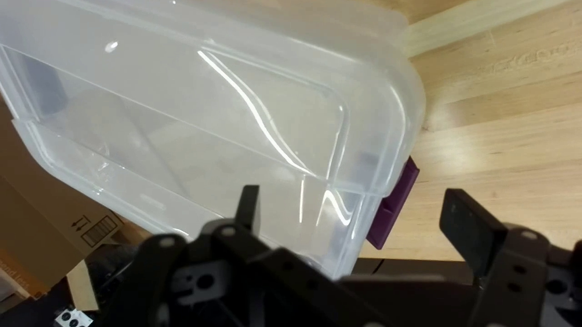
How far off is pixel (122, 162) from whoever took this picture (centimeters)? 33 centimeters.
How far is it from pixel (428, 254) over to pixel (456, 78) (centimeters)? 23 centimeters.
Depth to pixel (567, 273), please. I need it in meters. 0.11 meters.
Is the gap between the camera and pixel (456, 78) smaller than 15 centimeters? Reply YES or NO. NO.
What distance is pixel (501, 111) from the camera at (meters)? 0.29 meters.
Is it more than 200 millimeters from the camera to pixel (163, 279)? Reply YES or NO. NO.
